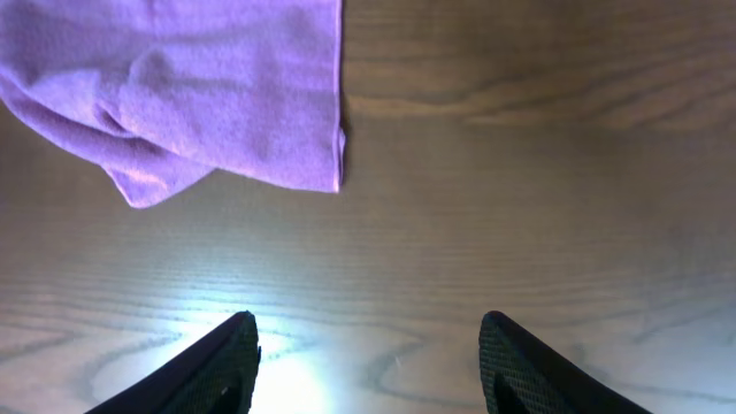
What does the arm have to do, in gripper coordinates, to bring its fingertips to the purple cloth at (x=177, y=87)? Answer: left: 129 mm; up: 39 mm; forward: 191 mm
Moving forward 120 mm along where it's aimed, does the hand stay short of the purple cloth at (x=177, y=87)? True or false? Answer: true
